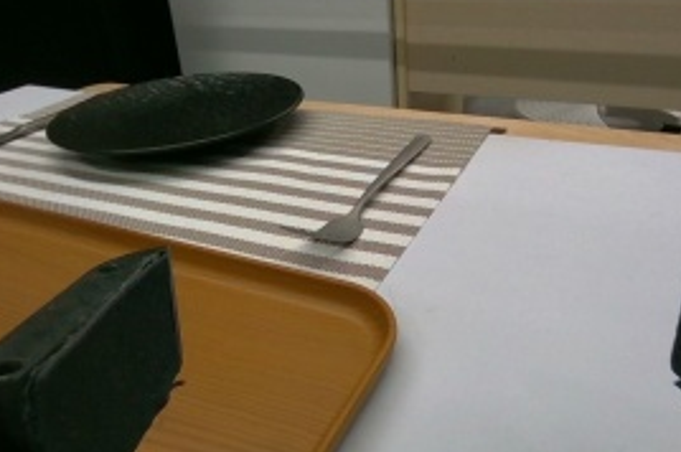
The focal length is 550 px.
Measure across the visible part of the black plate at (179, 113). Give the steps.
True size ~ 20.2 cm
Opposite edges: (46, 134), (302, 94)
Size in the image = sqrt((302 - 46)**2 + (134 - 94)**2) = 259 px
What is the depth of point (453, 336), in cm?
23.1
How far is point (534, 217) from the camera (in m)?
0.31
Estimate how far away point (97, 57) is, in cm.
136.9
